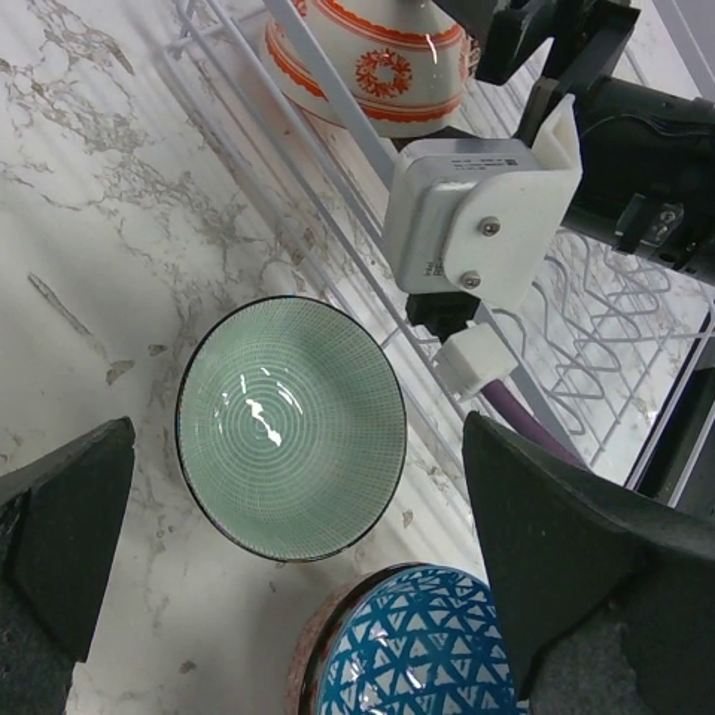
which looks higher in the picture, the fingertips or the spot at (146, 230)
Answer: the spot at (146, 230)
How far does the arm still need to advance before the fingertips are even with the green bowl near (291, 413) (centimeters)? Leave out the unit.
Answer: 8.7
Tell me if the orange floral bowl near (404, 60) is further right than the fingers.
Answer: yes
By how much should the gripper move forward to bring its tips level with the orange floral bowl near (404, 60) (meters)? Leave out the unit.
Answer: 0.207
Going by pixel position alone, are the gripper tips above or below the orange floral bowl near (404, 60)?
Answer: below
